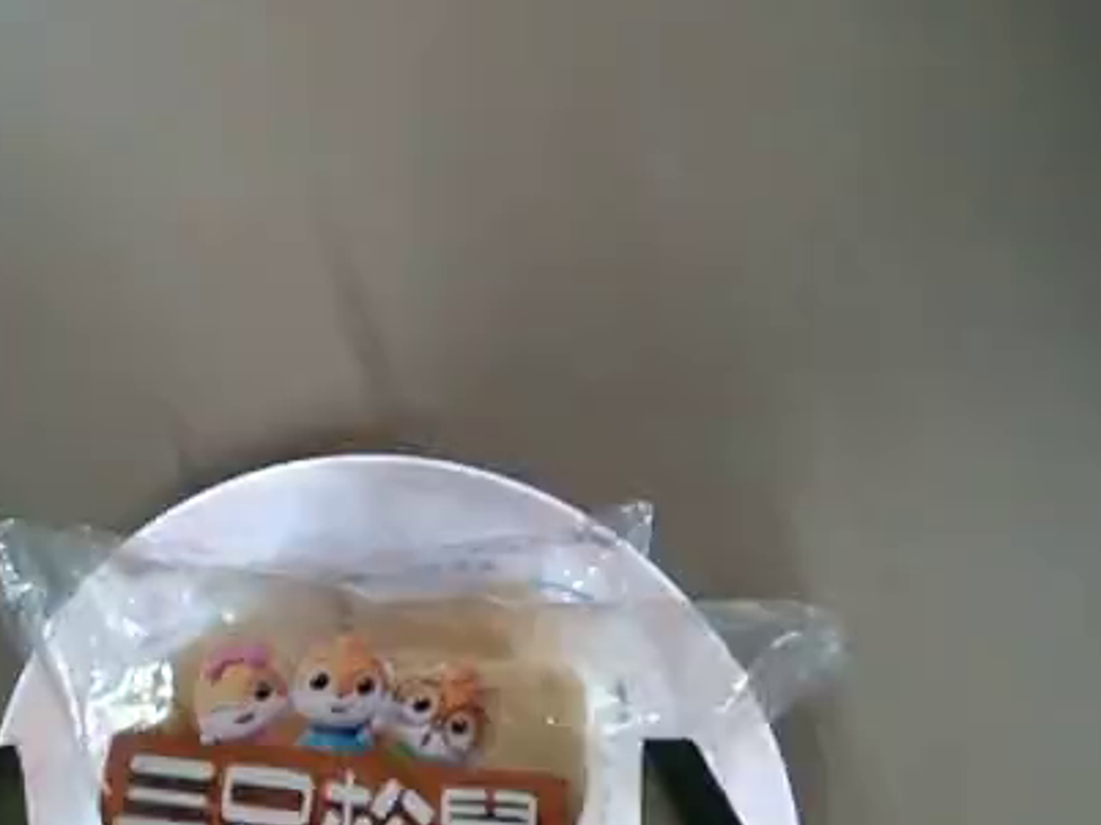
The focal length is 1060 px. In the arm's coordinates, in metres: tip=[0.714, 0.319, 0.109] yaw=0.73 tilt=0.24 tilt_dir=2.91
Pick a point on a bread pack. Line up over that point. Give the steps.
Bread pack: at (340, 812)
Spot straight below the gripper: (358, 728)
Offset right in the picture ≈ -0.002 m
Offset up in the picture ≈ -0.011 m
Picture right, in the arm's axes = (cos(yaw), sin(yaw)) = (cos(0.73), sin(0.73)) = (0.745, 0.667)
Picture up, in the arm's axes = (-sin(yaw), cos(yaw)) = (-0.667, 0.745)
Move = offset right * picture right + offset up * picture up = -0.002 * (0.745, 0.667) + (-0.011) * (-0.667, 0.745) = (0.006, -0.010) m
Target = tip + move = (0.714, 0.319) + (0.006, -0.010) = (0.720, 0.309) m
Distance to move = sqrt(0.006^2 + (-0.010)^2) = 0.012 m
Lined up already (within 0.02 m)? 0.012 < 0.02, so yes
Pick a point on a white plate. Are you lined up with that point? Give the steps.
White plate: at (340, 497)
Spot straight below the gripper: (358, 728)
Offset right in the picture ≈ -0.018 m
Offset up in the picture ≈ 0.035 m
Picture right, in the arm's axes = (cos(yaw), sin(yaw)) = (cos(0.73), sin(0.73)) = (0.745, 0.667)
Picture up, in the arm's axes = (-sin(yaw), cos(yaw)) = (-0.667, 0.745)
Move = offset right * picture right + offset up * picture up = -0.018 * (0.745, 0.667) + 0.035 * (-0.667, 0.745) = (-0.037, 0.014) m
Target = tip + move = (0.714, 0.319) + (-0.037, 0.014) = (0.677, 0.333) m
Distance to move = sqrt((-0.037)^2 + 0.014^2) = 0.040 m
Lined up (within 0.02 m)? 0.040 >= 0.02, so no
